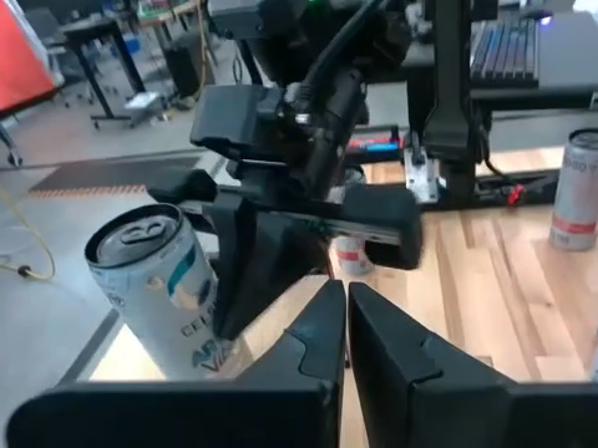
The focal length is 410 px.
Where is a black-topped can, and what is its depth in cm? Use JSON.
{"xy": [151, 269], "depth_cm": 19.7}
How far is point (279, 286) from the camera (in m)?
0.24
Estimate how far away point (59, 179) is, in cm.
318.6
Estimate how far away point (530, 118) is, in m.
2.55
